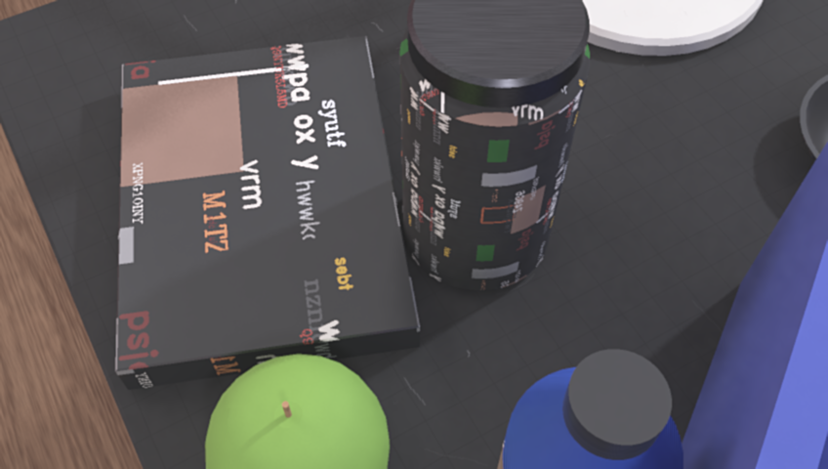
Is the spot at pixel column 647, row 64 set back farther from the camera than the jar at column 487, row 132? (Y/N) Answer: Y.
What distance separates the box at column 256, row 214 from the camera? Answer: I'd estimate 446 mm.
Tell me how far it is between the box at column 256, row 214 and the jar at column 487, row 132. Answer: Approximately 154 mm.
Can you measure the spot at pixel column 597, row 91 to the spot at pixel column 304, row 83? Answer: About 169 mm.
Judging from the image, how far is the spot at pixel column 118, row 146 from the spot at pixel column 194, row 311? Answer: approx 133 mm
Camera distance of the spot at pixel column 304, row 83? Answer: About 494 mm from the camera.
